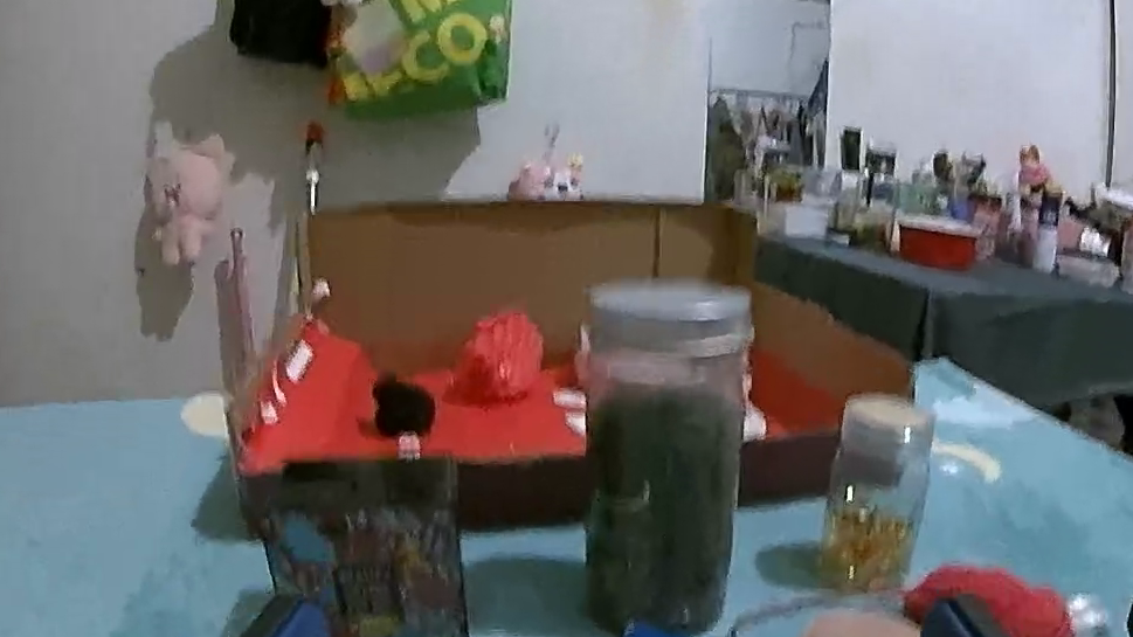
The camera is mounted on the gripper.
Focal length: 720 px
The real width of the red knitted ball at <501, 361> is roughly 0.058 meters.
